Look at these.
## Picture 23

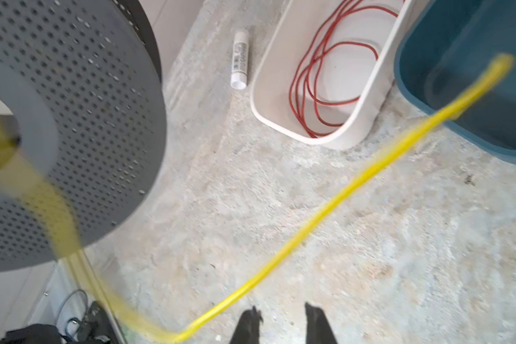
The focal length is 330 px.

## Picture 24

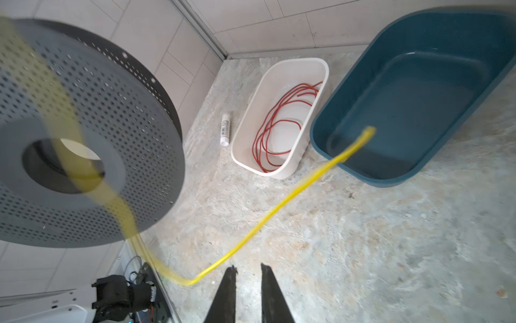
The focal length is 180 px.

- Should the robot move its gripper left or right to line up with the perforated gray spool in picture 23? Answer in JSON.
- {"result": "left"}
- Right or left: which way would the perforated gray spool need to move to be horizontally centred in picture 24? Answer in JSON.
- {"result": "right"}
